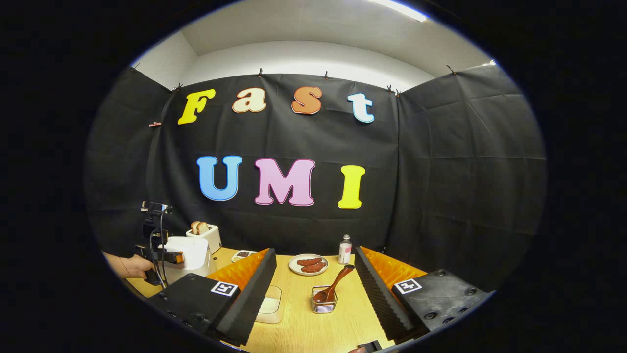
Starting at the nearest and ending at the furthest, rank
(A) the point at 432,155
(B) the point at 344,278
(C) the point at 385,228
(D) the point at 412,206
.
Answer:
(B) the point at 344,278 → (A) the point at 432,155 → (D) the point at 412,206 → (C) the point at 385,228

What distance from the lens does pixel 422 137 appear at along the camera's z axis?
0.79 m

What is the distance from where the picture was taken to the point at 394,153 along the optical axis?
979mm

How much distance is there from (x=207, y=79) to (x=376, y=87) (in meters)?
1.34

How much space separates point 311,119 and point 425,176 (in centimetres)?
80.7

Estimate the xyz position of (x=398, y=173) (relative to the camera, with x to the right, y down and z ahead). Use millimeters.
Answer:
(595, -51, 986)

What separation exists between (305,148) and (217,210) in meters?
0.73

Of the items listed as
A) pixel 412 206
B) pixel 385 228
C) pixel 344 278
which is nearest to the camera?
pixel 344 278

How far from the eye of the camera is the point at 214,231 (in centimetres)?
75.2

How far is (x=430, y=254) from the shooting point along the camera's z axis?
2.012ft

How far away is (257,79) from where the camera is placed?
86.5cm

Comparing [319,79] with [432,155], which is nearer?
[432,155]

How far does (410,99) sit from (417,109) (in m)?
0.12

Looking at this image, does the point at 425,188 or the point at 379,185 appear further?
the point at 379,185

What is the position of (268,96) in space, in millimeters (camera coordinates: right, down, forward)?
(-300, -623, 880)

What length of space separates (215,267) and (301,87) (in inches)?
52.35

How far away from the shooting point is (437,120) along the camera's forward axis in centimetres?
65.8

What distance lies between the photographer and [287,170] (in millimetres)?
917

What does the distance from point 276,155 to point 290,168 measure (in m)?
0.13

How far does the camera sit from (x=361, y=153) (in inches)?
37.40

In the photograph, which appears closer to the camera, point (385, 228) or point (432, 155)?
point (432, 155)

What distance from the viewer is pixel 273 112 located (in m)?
0.89

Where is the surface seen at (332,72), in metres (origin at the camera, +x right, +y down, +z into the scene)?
(0.149, -0.954, 0.957)
